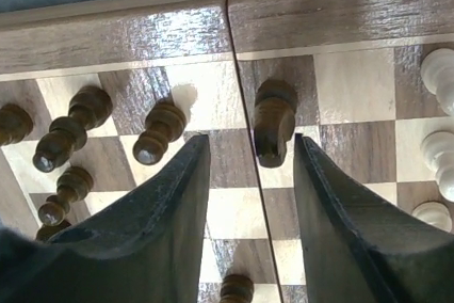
Query: Check the distance from my fingertips to the board at (x=333, y=31).
[a] 10.6 centimeters [b] 5.2 centimeters
Result: [b] 5.2 centimeters
